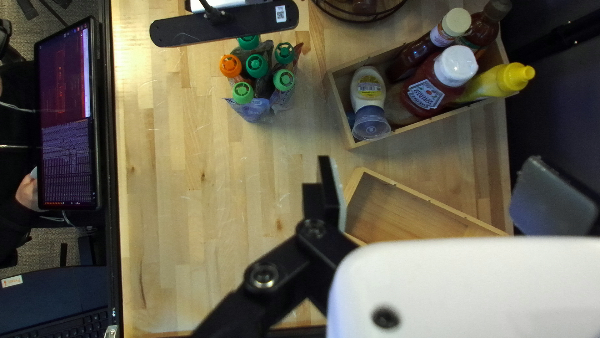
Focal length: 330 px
Input: distance camera the spot at pixel (x=469, y=116)
Output: Approximately 651 millimeters
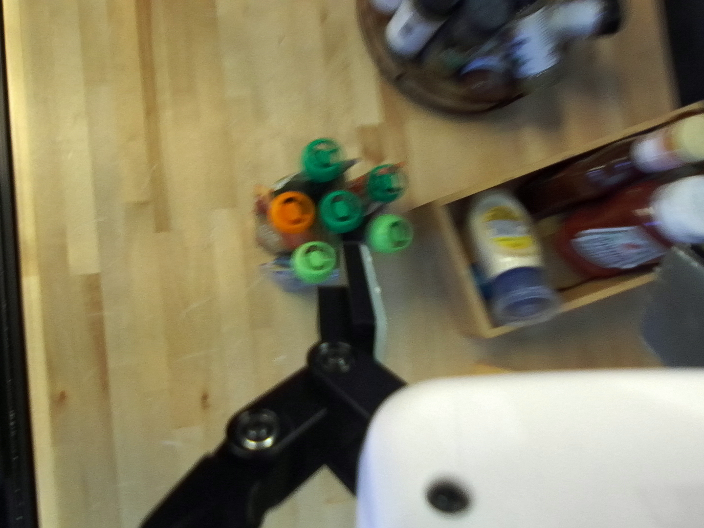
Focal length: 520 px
Input: distance camera the spot at pixel (x=574, y=391)
Output: Approximately 81 millimeters
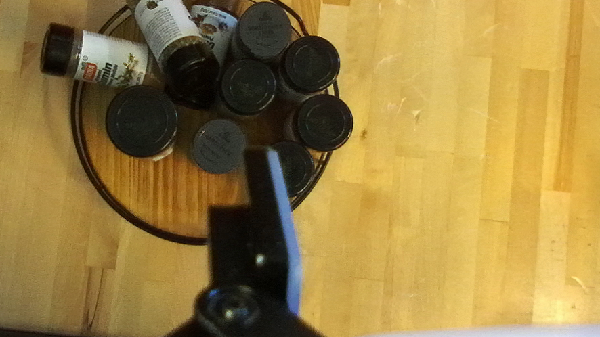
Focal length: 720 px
Input: distance camera the spot at pixel (x=389, y=140)
Output: Approximately 702 millimeters
